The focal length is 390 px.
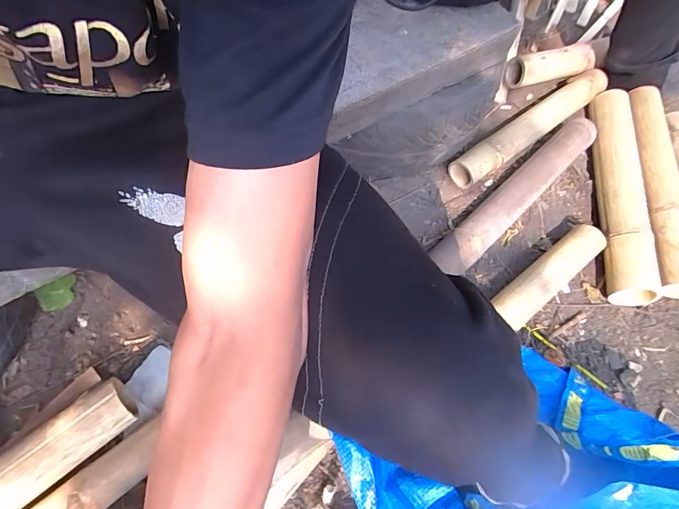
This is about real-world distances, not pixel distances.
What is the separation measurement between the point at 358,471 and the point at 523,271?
53.7cm

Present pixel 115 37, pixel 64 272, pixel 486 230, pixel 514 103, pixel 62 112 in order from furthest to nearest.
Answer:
pixel 514 103 > pixel 486 230 > pixel 64 272 > pixel 62 112 > pixel 115 37

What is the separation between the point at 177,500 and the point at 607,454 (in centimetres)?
55.0

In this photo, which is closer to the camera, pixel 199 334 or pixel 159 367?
pixel 199 334

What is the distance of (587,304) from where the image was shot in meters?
0.74

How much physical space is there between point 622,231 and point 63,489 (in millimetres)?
999

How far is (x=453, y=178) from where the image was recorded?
83.0 centimetres

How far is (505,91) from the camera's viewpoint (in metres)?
0.94

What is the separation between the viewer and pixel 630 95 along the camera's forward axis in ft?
3.12

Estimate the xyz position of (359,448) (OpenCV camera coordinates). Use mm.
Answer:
(21, 204, 406)

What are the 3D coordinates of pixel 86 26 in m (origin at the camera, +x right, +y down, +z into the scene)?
(-0.142, -0.128, 0.217)

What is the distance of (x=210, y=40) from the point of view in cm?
17.2

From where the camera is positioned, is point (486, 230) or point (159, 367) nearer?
point (159, 367)

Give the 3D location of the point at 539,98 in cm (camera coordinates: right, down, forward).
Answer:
(48.7, -37.9, 94.2)

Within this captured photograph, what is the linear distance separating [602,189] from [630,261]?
0.18 metres

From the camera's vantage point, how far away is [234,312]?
0.21 metres

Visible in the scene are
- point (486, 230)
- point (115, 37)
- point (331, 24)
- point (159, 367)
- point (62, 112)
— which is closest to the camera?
point (331, 24)

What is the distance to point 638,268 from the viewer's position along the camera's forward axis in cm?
70.7

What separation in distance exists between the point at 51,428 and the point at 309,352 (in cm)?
48.5

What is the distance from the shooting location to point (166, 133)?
324mm

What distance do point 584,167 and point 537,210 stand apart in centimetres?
16.1

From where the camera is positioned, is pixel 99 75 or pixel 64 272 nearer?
pixel 99 75

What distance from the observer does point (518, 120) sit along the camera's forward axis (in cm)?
86.0
